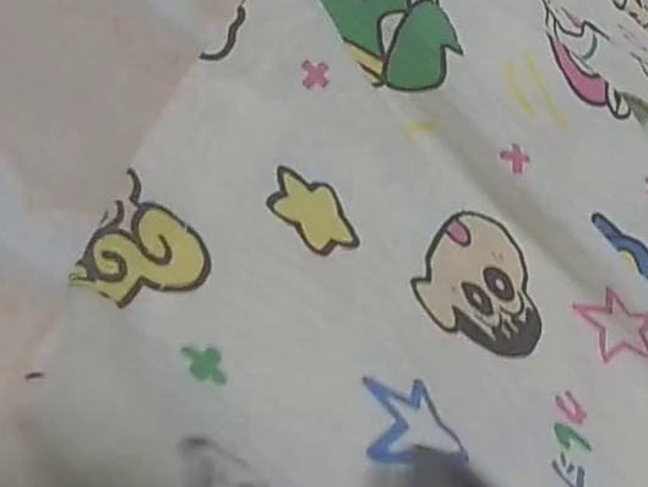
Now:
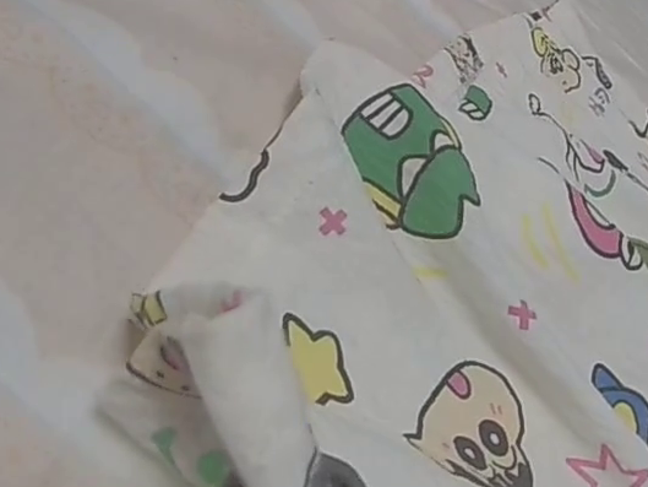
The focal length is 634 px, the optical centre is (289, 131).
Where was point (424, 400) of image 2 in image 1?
[427, 247]
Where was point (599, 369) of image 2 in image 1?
[597, 218]
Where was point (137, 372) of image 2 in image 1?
[130, 224]
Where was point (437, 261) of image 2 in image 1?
[425, 115]
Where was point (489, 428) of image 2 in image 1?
[493, 274]
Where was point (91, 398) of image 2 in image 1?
[83, 247]
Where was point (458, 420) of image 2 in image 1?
[462, 266]
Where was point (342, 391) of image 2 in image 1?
[347, 238]
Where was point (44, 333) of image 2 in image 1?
[31, 187]
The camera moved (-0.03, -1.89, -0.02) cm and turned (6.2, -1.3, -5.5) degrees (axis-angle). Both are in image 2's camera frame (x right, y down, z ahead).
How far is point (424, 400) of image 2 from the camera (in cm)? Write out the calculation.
Same point in image 1: (427, 247)
Lens distortion: too large to triangulate
Depth by eye ~ 14.5 cm
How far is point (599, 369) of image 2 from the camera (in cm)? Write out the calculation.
Same point in image 1: (597, 218)
Lens distortion: too large to triangulate
Depth by eye ~ 18.0 cm
